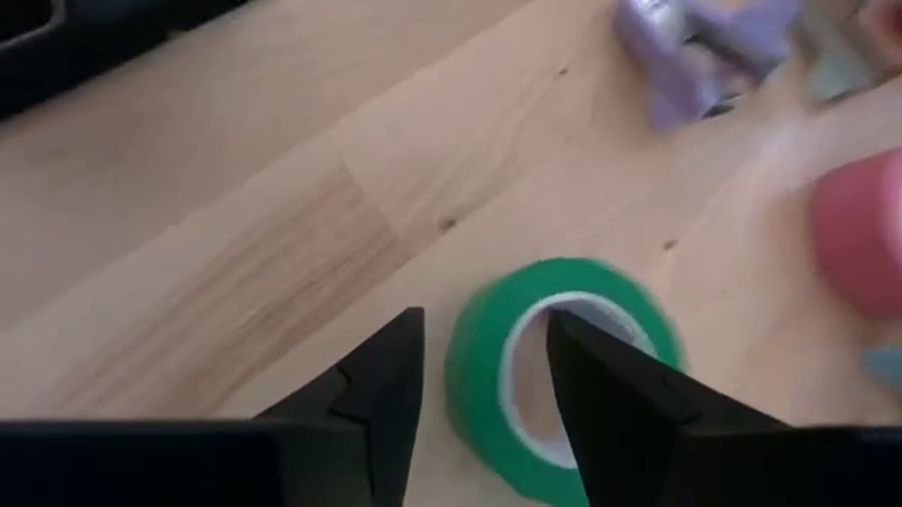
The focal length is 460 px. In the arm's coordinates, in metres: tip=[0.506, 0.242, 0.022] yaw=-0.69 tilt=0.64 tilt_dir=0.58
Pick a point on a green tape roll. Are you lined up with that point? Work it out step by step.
Green tape roll: pixel (592, 276)
Spot straight below the gripper: (490, 332)
Gap right in the image ≈ 0.028 m
Gap up in the image ≈ 0.015 m
Image right, in the arm's axes = (cos(yaw), sin(yaw)) = (cos(-0.69), sin(-0.69)) = (0.771, -0.637)
Image up, in the arm's axes = (-sin(yaw), cos(yaw)) = (0.637, 0.771)
Move = gap right · image right + gap up · image up = 0.028 · (0.771, -0.637) + 0.015 · (0.637, 0.771) = (0.031, -0.006) m
Goal = tip + move = (0.506, 0.242) + (0.031, -0.006) = (0.537, 0.236) m
Length of the move = √(0.031² + (-0.006)²) = 0.032 m
Lined up (within 0.02 m)? 0.032 ≥ 0.02, so no
